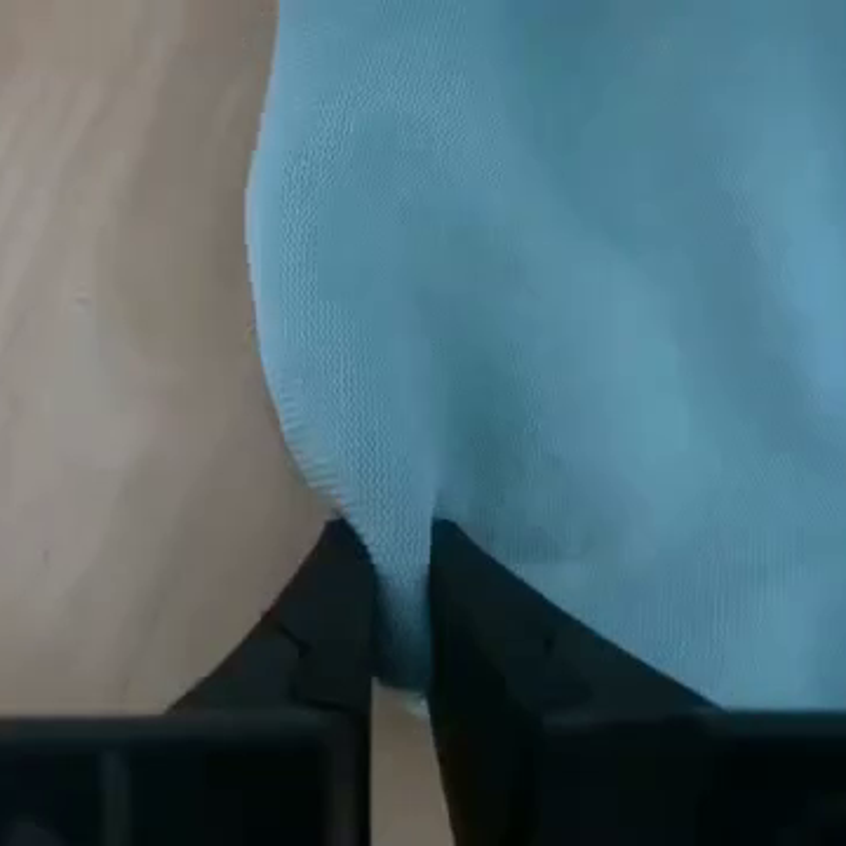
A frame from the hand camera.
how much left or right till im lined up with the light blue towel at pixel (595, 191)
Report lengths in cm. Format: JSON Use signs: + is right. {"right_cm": 2.8}
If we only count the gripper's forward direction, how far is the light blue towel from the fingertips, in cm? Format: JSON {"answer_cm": 1.4}
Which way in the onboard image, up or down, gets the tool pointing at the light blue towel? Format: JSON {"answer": "up"}
